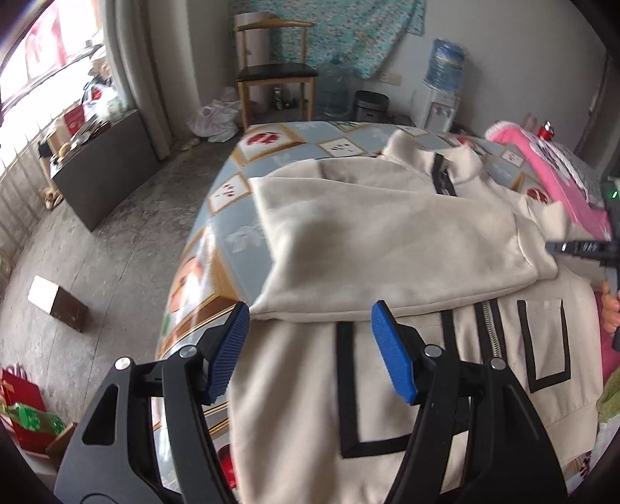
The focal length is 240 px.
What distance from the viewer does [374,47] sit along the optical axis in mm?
1214

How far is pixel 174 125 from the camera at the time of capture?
126.1cm

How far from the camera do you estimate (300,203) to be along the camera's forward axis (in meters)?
0.269

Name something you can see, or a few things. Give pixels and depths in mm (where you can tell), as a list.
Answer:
- wooden chair (274, 73): 967 mm
- water dispenser (440, 95)
- pink blanket (550, 171)
- cream jacket (386, 232): 258 mm
- small box (58, 305)

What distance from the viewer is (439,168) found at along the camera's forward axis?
1.092 ft

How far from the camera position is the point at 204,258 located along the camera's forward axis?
252 millimetres

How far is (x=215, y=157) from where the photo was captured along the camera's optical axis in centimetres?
117.4

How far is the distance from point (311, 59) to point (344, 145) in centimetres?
151.5

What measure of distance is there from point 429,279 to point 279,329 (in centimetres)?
15.2

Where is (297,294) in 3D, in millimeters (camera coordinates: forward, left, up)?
(200, 12, -41)

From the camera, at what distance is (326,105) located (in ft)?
4.912

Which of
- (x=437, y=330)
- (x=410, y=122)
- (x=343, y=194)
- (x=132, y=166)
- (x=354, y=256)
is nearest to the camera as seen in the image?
(x=437, y=330)

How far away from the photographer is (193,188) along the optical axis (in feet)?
3.359

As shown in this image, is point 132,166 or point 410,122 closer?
point 132,166

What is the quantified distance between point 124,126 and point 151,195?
1.312 feet

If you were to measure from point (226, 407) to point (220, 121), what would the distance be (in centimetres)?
147.3

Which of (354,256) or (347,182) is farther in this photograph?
(347,182)

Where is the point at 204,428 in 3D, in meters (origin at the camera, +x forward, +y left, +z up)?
(0.045, 0.029, -0.048)
